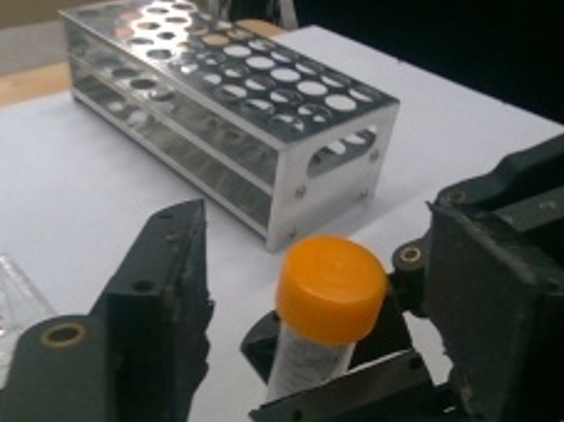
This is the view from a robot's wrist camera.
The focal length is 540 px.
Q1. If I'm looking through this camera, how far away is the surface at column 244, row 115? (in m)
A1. Estimated at 0.301 m.

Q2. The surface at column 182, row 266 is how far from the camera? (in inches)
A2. 3.3 in, roughly.

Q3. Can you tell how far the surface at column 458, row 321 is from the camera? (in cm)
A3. I'd estimate 9.4 cm.

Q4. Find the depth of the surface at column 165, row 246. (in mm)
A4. Roughly 88 mm from the viewpoint.

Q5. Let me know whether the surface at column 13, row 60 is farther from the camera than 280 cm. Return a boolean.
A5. false

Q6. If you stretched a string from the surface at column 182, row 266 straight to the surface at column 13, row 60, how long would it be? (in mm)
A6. Somewhere around 2312 mm.

